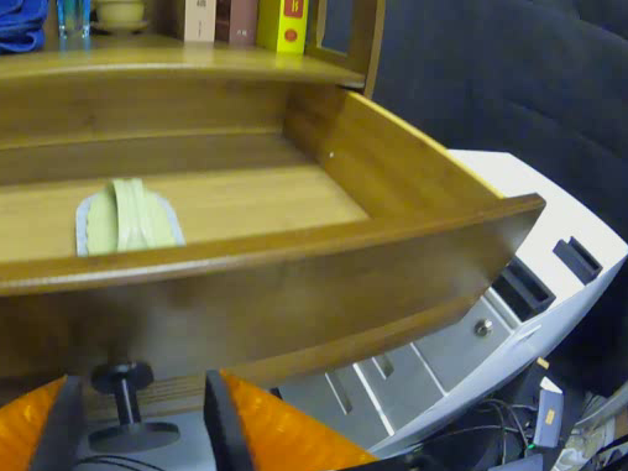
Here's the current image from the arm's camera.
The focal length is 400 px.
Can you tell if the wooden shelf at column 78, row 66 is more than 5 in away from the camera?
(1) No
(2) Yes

2

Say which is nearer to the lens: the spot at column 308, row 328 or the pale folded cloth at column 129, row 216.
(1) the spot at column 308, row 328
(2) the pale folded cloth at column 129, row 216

1

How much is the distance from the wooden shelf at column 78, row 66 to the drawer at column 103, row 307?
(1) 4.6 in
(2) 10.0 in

2

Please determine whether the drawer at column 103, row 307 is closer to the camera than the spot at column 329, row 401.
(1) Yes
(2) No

1

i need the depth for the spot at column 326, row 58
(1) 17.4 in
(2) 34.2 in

1

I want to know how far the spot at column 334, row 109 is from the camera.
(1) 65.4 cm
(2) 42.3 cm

2

